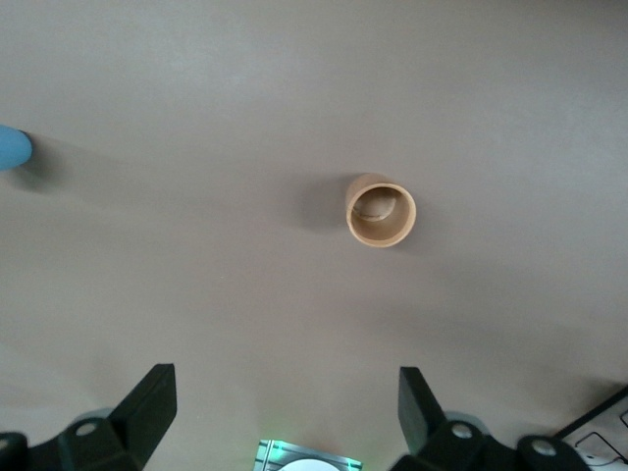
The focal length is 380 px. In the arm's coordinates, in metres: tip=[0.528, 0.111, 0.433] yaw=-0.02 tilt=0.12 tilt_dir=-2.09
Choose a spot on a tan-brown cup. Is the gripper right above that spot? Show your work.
Tan-brown cup: at (380, 206)
Going straight down, the gripper lands at: (323, 212)
Gap right in the picture ~ 0.085 m
Gap up in the picture ~ 0.012 m
Picture right, in the arm's axes = (cos(yaw), sin(yaw)) = (cos(-0.02), sin(-0.02)) = (1.000, -0.020)
Picture up, in the arm's axes = (-sin(yaw), cos(yaw)) = (0.020, 1.000)
Move = gap right * picture right + gap up * picture up = 0.085 * (1.000, -0.020) + 0.012 * (0.020, 1.000) = (0.085, 0.010) m
Goal = tip + move = (0.528, 0.111) + (0.085, 0.010) = (0.613, 0.121) m
Distance to move = sqrt(0.085**2 + 0.010**2) = 0.086 m
Lined up (within 0.02 m)? 0.086 >= 0.02, so no
